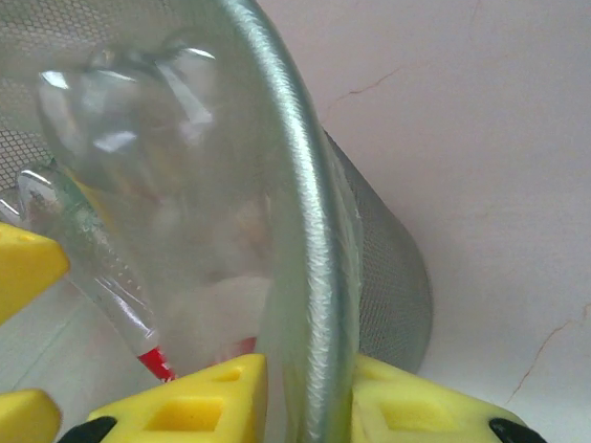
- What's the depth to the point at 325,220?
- 7.5 cm
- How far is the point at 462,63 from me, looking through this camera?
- 34.7 cm
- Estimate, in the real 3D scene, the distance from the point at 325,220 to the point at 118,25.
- 14.6 cm
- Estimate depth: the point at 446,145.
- 34.2 cm
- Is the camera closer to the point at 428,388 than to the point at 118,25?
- yes
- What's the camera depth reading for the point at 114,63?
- 19.2 cm
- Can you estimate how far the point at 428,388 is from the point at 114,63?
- 19.1 cm
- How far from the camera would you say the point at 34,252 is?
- 17.4 cm
